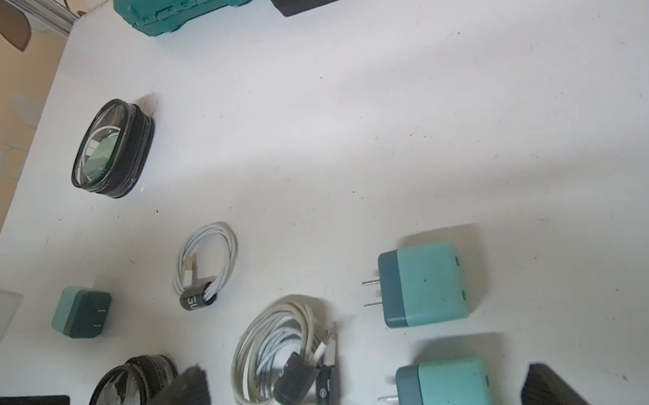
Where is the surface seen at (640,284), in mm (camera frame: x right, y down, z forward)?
(160, 39, 158)

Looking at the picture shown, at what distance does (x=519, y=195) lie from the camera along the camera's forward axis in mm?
200

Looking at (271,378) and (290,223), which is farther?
(290,223)

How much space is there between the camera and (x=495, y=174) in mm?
211

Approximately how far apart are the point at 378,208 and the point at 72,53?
699mm

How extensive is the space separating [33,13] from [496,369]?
92.0 centimetres

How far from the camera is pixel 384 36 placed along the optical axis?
29.1cm

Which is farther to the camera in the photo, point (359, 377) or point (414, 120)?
point (414, 120)

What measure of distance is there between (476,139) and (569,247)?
84 millimetres

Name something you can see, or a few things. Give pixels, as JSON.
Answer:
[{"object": "larger loose cable coil", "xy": [279, 359]}]

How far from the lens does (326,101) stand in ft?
1.00

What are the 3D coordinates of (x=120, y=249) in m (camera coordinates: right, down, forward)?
(-0.221, 0.047, 0.402)

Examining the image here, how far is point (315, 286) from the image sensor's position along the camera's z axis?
258 mm

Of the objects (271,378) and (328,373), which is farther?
(271,378)

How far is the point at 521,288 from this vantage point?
0.610 ft

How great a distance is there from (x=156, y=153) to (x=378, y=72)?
282mm

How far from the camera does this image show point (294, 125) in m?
0.32

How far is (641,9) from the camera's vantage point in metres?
0.19
